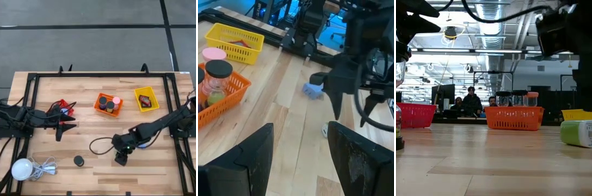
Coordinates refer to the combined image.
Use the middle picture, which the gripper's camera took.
1. What side-to-side motion aligns the claw with the blue block located at x=313, y=90?
6.0 centimetres right
2. What is the projected distance from the fingertips to the blue block located at x=313, y=90 along the approach direction?
36.5 centimetres
